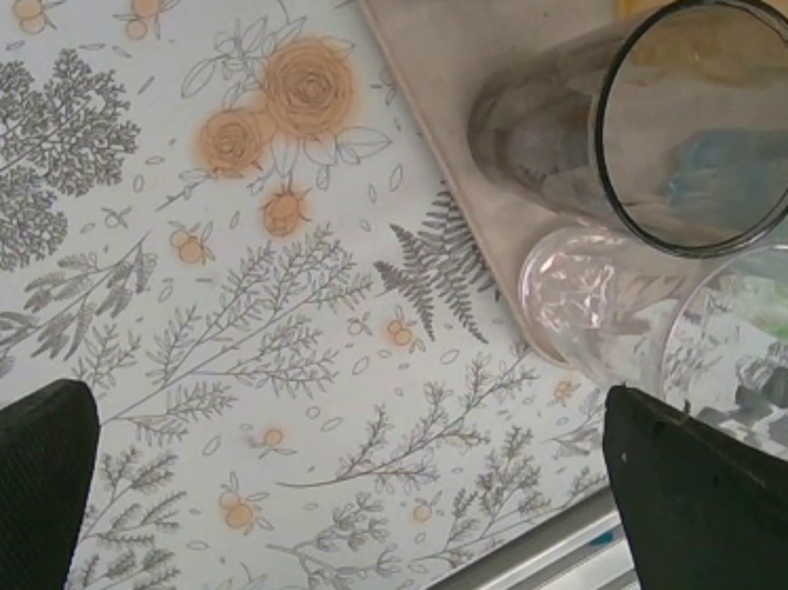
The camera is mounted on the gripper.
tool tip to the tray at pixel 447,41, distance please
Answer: 0.269 m
